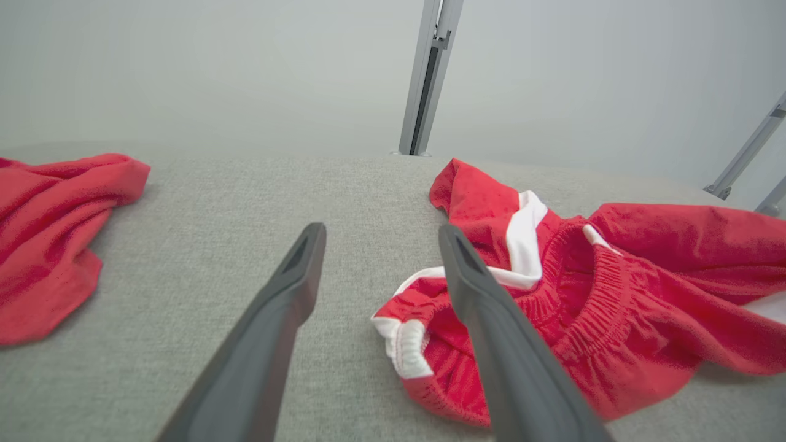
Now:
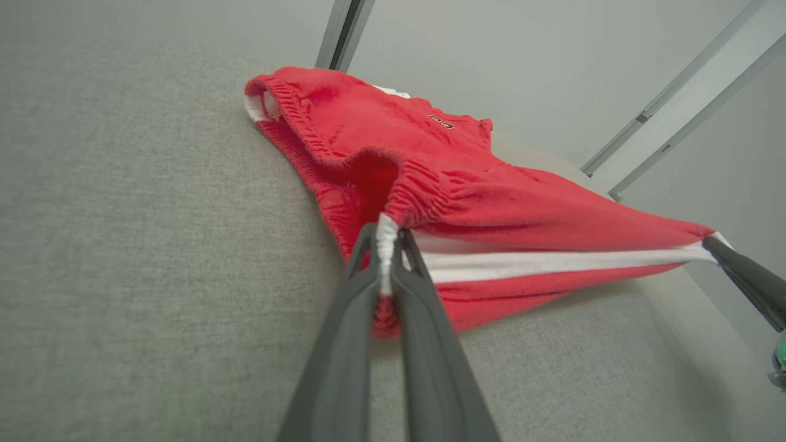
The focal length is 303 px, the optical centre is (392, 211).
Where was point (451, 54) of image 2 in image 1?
[522, 107]
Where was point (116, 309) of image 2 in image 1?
[300, 386]
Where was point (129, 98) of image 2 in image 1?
[282, 220]
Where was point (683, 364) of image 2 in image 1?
out of view
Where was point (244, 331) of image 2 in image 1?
[387, 402]
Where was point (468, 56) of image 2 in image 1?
[540, 104]
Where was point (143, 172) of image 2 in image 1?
hidden
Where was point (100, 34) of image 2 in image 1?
[254, 173]
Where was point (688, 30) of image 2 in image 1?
out of view
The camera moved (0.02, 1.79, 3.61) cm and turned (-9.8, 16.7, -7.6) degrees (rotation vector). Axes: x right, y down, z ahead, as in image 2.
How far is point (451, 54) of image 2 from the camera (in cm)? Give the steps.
Same point in image 1: (522, 107)
Lens distortion: small
Without the rotation = (522, 107) rotated by (9.8, -16.7, 7.6) degrees = (447, 69)
Disparity in y = 69 - 54 = 15 px
Pixels from centre = 69 - 211 = -142 px
Depth = (focal length * move down - pixels from centre * move ahead) / disparity = (303 * 1.79 - (-142) * 3.61) / 15 = (542.37 - (-512.62)) / 15 = 1054.99 / 15 = 70.3 cm
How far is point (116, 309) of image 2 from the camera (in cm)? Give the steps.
Same point in image 1: (300, 386)
Lens distortion: too large to triangulate
Estimated depth ~ 10.2 cm
